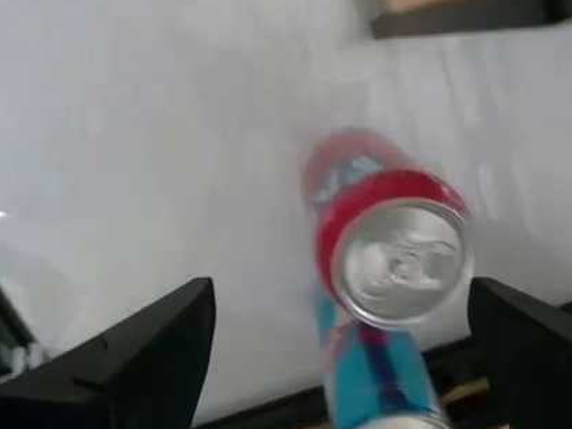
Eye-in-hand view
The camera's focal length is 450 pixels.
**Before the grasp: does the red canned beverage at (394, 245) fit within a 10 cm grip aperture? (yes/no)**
yes

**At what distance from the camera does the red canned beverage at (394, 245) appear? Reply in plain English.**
The red canned beverage at (394, 245) appears at a camera distance of 17.0 cm.

